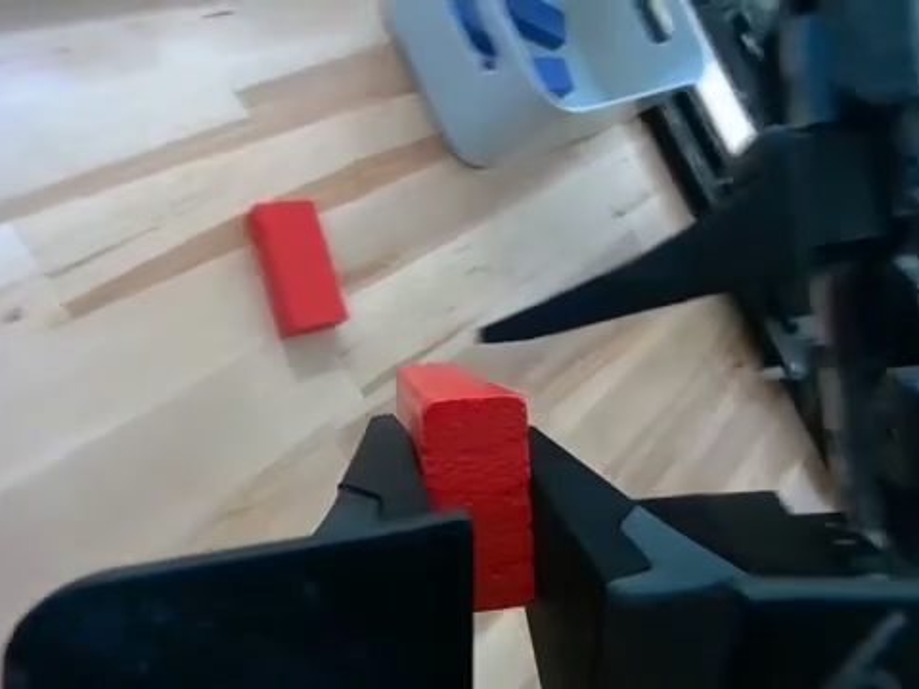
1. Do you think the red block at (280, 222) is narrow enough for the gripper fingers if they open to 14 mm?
no
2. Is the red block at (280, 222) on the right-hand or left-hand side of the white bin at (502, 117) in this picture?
left
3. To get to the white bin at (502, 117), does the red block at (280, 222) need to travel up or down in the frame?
up
